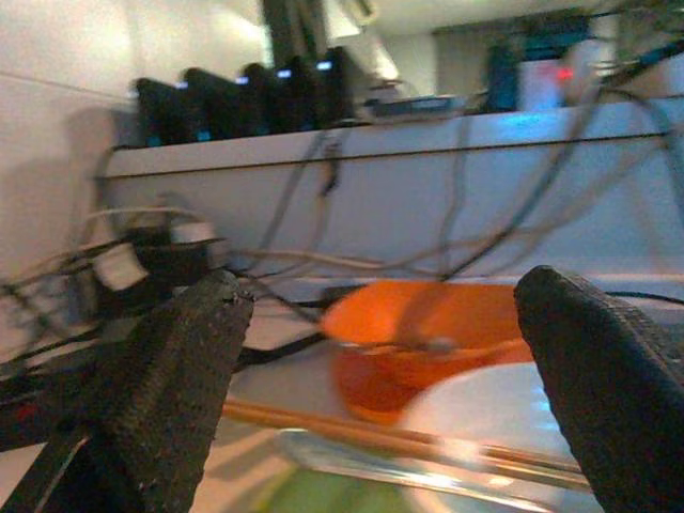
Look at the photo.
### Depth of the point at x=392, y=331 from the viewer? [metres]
Approx. 0.434 m.

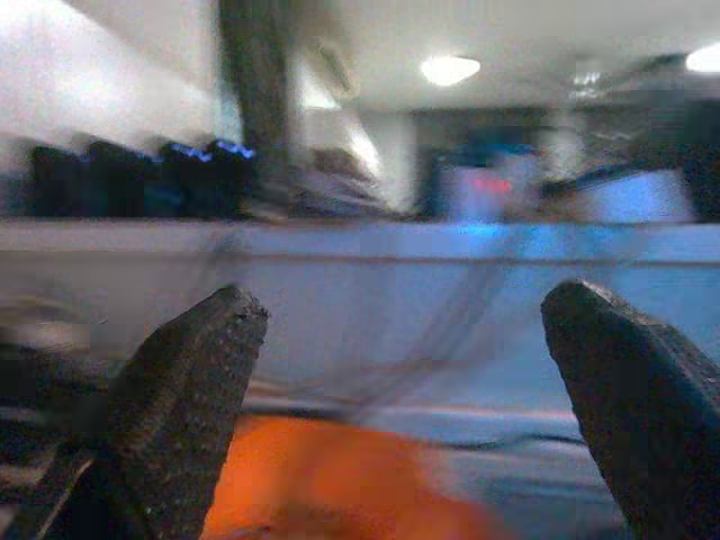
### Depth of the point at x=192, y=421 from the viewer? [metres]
Approx. 0.069 m.

